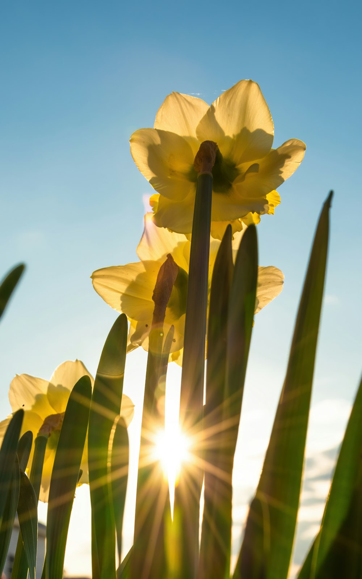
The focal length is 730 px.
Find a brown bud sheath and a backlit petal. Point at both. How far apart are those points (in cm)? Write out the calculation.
Brown bud sheath: at (164, 288), depth ≈ 31.3 cm
Backlit petal: at (239, 123), depth ≈ 35.2 cm
Difference across the image ≈ 8.7 cm
Depth difference = 35.2 − 31.3 = 3.9 cm
Total distance = √(difference across the image² + depth difference²) = √(8.7² + 3.9²) = 9.5 cm
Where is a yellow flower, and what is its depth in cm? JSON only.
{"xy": [143, 279], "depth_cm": 36.7}
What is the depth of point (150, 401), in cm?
28.3
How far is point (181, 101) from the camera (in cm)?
35.6
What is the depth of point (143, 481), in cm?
27.3
